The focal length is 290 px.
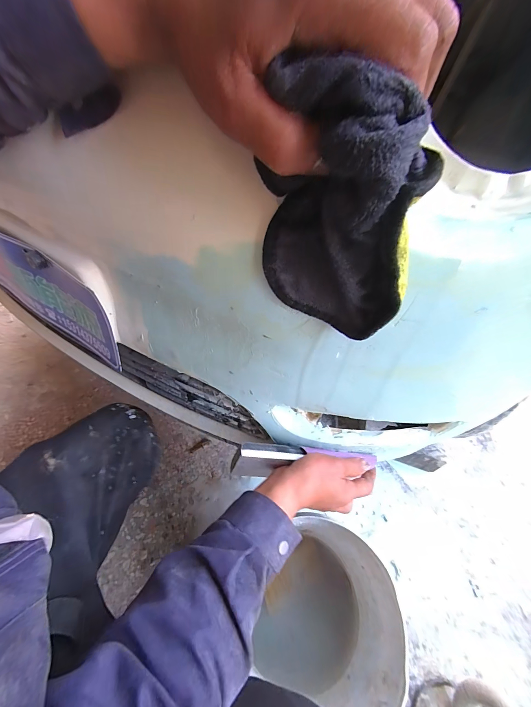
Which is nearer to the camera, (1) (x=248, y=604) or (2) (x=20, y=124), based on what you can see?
(2) (x=20, y=124)

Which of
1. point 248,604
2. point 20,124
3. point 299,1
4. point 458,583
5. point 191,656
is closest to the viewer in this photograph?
point 299,1

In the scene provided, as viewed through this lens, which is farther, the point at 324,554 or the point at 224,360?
the point at 324,554

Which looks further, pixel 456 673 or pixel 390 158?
pixel 456 673

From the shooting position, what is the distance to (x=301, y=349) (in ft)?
0.956

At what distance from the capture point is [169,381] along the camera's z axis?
44.6 centimetres

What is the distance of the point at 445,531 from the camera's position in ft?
2.287

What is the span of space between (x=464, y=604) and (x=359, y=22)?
92.8 centimetres

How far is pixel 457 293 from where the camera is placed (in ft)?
0.746

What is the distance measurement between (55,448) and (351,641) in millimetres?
618

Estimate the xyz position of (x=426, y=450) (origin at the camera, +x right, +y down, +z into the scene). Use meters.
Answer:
(0.417, 0.251, 0.742)

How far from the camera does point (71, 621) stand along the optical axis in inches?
11.64

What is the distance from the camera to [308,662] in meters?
0.494

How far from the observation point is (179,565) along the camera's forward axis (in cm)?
30.1

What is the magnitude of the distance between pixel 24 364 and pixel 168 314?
35.98 inches

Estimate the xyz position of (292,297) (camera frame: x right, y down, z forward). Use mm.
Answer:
(23, -46, 236)

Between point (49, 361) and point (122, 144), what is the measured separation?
934mm

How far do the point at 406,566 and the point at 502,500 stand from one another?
12.68 inches

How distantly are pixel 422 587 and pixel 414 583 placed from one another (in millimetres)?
18

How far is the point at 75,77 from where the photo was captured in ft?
0.596

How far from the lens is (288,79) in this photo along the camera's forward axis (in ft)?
0.403

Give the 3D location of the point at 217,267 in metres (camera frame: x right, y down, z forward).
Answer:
(-0.039, -0.071, 0.234)

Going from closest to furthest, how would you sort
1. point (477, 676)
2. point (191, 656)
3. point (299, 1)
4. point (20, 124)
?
point (299, 1) → point (20, 124) → point (191, 656) → point (477, 676)
